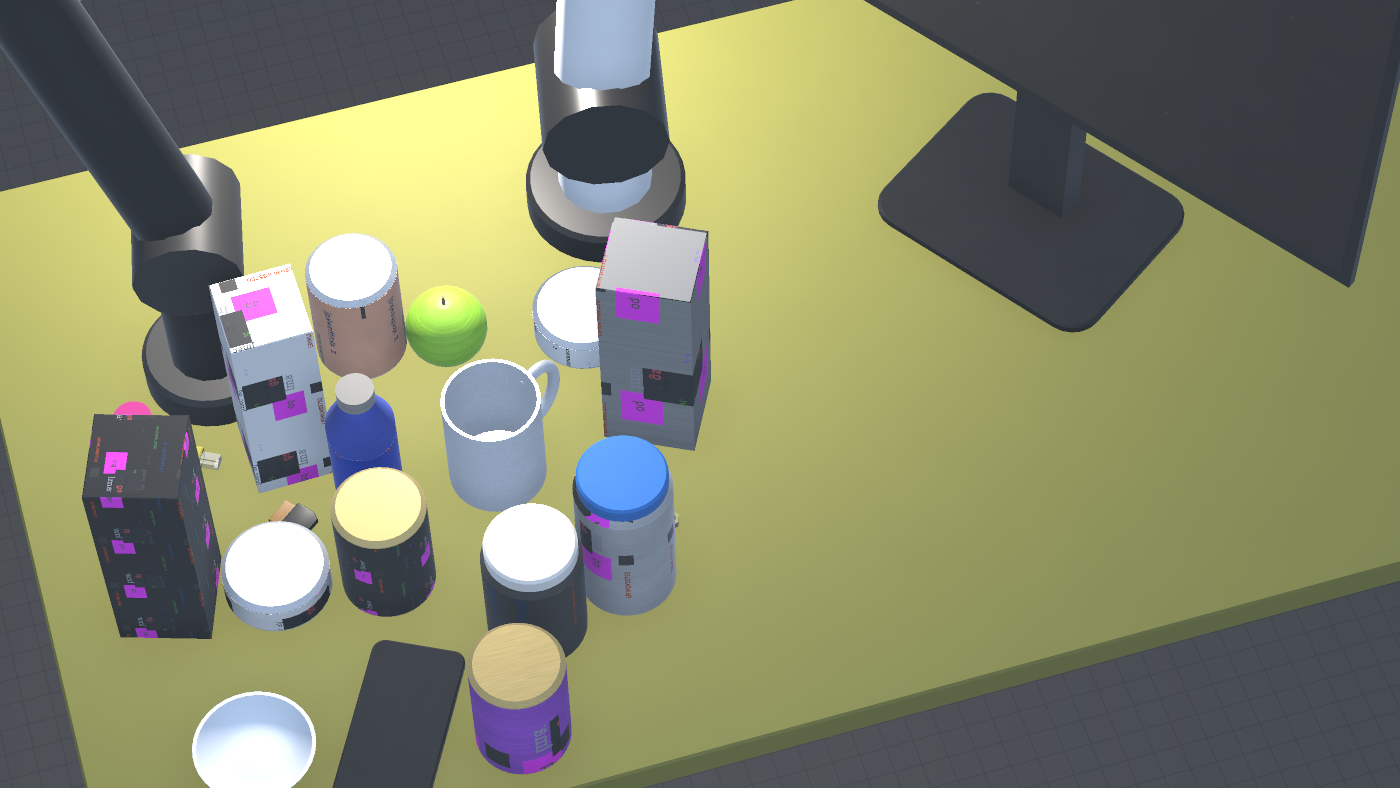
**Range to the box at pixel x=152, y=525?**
2.77m

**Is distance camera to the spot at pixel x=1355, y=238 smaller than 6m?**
Yes

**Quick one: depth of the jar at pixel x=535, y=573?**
2.79m

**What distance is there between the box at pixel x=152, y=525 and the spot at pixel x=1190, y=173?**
0.86m

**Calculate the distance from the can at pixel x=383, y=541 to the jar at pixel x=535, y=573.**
0.12m

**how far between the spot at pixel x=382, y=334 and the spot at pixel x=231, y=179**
0.19m

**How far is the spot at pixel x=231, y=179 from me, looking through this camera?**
2.90m

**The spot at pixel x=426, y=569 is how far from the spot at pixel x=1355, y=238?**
0.76m

